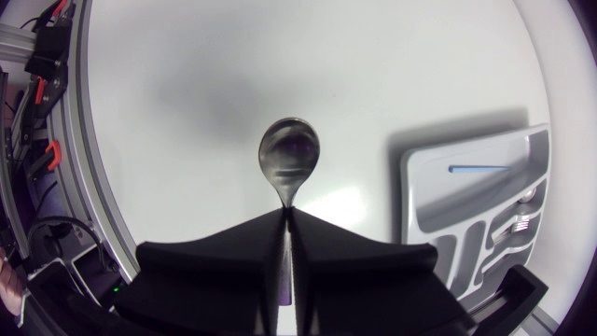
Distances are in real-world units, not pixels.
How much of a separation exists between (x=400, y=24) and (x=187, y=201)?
29.2cm

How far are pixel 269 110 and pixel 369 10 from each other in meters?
0.153

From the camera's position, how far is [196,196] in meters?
0.189

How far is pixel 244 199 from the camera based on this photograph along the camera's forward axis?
0.191 meters

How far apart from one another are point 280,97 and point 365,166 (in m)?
0.100

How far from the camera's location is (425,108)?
0.611ft

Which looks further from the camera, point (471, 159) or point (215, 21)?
point (471, 159)

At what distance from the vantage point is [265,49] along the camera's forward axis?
0.577 feet

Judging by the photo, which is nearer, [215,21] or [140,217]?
[215,21]

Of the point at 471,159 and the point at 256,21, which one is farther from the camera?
the point at 471,159

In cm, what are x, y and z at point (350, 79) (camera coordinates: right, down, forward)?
(5.6, -7.1, 18.1)

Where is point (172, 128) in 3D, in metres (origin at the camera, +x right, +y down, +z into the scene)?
(-0.113, -0.028, 0.181)

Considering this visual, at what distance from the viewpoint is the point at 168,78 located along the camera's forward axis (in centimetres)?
17.5

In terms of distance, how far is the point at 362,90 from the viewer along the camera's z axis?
0.599ft

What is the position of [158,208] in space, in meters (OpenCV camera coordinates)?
(-0.140, 0.055, 0.190)

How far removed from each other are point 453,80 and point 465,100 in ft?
0.099

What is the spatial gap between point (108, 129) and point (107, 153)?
0.094ft

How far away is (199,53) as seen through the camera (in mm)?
174

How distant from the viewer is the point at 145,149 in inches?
7.18

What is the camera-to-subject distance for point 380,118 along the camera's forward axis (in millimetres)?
186

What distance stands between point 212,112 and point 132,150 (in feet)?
0.338
